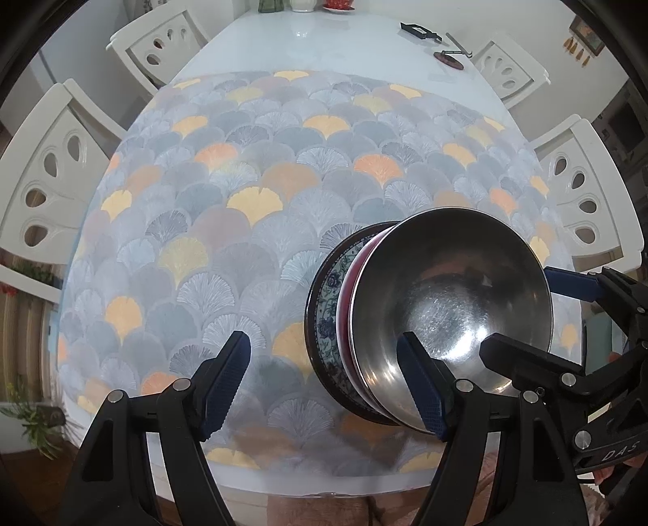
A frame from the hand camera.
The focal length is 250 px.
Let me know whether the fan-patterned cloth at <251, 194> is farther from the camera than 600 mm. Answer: No.
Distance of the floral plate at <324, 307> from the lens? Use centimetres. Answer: 19.7 cm.
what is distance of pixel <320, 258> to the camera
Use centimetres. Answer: 22.8 cm.
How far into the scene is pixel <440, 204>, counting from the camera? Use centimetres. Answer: 26.1 cm.
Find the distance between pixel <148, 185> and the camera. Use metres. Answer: 0.236 m.
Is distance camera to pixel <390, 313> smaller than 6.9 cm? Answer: No.
